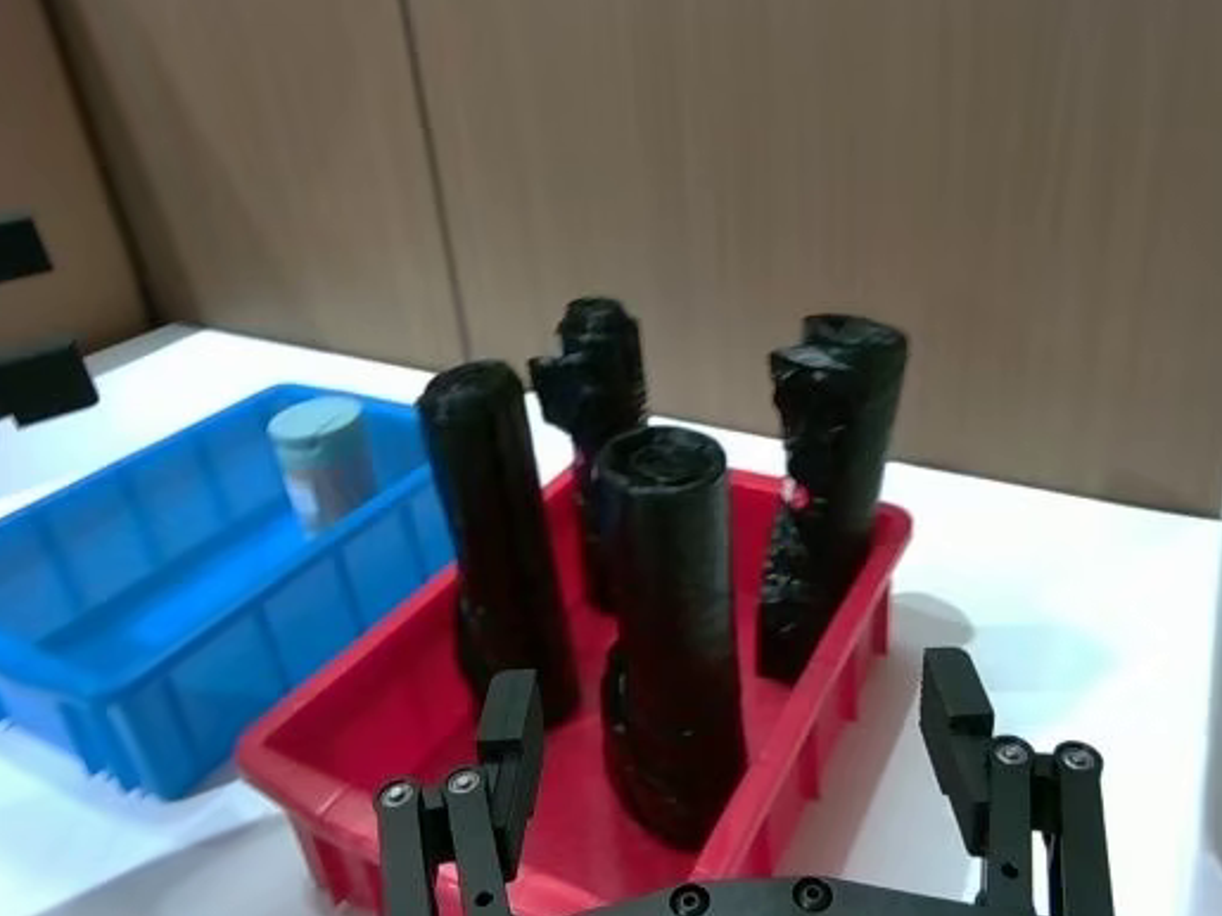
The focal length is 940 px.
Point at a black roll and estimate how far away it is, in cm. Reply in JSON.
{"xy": [675, 743], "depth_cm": 32.6}
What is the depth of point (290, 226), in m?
0.802
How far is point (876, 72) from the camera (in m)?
0.525
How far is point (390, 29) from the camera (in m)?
0.669
